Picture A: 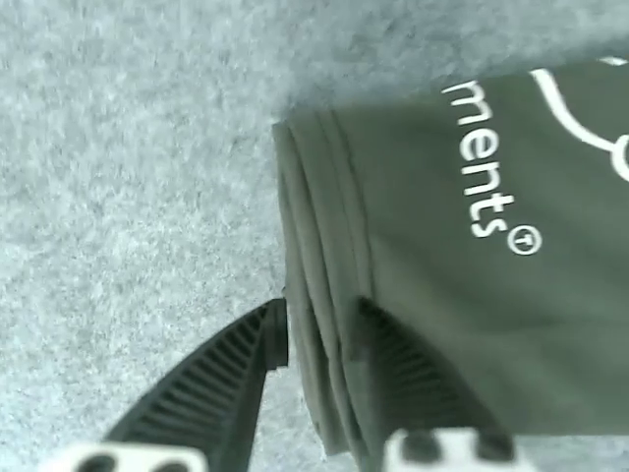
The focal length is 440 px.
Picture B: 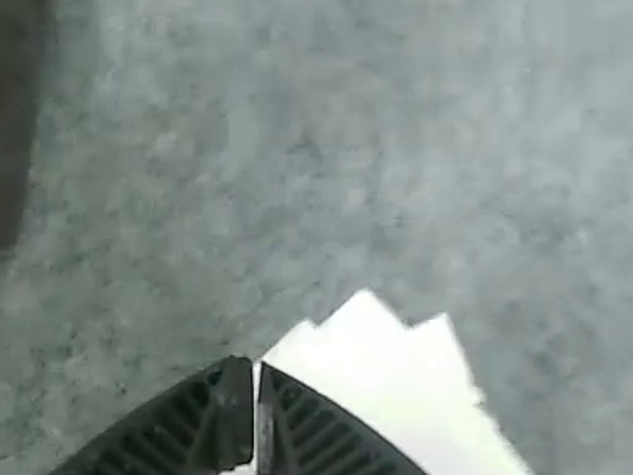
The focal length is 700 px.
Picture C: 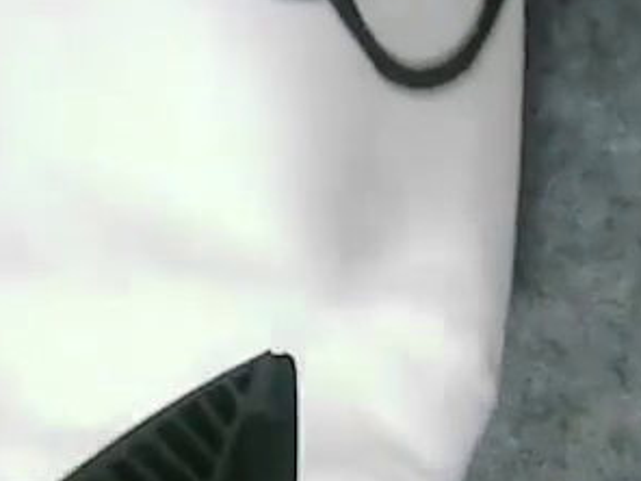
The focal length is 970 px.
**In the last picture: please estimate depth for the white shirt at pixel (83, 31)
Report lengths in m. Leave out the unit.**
0.145

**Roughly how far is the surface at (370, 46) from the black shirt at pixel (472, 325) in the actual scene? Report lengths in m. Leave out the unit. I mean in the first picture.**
0.119

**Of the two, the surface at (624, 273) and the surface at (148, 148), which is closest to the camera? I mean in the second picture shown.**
surface at (148, 148)

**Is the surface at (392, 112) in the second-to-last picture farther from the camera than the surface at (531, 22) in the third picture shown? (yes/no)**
Yes

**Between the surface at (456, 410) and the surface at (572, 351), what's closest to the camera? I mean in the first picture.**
surface at (456, 410)

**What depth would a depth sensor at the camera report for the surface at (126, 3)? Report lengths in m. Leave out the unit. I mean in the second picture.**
0.160

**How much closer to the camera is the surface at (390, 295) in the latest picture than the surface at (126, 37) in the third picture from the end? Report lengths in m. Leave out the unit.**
0.025

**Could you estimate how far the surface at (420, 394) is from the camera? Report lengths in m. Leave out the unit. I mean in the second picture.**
0.159

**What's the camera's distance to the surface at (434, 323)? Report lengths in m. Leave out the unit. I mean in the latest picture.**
0.163

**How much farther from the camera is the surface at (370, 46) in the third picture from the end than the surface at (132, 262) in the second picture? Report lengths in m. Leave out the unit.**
0.029

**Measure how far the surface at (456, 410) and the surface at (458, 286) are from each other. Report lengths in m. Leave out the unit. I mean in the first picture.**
0.083

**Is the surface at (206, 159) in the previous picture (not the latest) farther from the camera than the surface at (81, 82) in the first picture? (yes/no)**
No

